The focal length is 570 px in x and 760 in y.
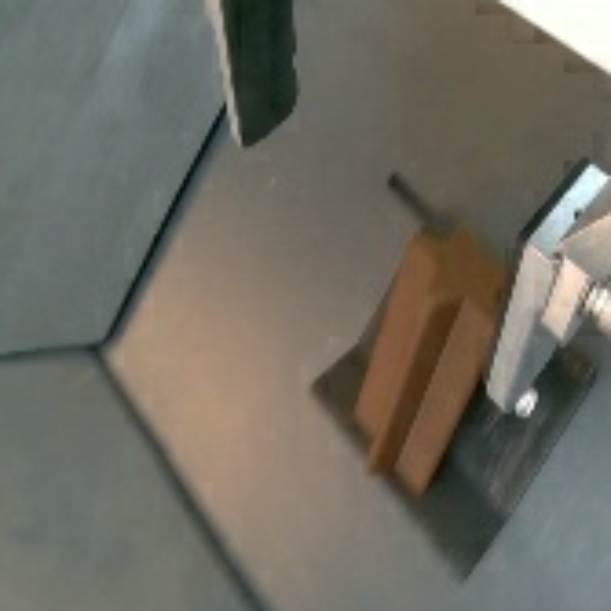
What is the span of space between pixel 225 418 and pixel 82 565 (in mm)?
117

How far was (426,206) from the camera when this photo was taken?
11.44 inches

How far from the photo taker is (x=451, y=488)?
31.3 cm

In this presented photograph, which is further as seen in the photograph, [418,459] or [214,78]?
[214,78]

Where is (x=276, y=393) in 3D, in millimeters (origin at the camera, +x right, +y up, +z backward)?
(-19, -45, -392)

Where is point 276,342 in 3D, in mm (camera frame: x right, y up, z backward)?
(-20, -19, -396)

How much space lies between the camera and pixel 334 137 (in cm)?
39.0

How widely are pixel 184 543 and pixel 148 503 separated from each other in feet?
0.117

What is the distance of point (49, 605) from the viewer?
0.369 metres

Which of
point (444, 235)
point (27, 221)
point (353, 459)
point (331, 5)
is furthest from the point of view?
point (27, 221)

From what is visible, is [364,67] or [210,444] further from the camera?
[210,444]

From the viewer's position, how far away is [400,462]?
0.306 metres

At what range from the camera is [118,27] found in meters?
0.407

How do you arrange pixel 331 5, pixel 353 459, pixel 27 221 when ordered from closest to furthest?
pixel 353 459 → pixel 331 5 → pixel 27 221

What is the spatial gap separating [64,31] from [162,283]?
0.146m

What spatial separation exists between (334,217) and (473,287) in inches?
5.92

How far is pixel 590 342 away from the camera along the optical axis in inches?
11.91

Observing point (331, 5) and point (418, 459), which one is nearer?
point (418, 459)

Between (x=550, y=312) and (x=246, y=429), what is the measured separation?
1.027 ft

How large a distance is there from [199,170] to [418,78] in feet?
0.569

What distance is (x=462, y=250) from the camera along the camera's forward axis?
26.2 centimetres

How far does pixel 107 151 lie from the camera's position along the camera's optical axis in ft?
1.400

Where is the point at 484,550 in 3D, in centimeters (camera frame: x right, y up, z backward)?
(9.6, -9.8, -29.5)
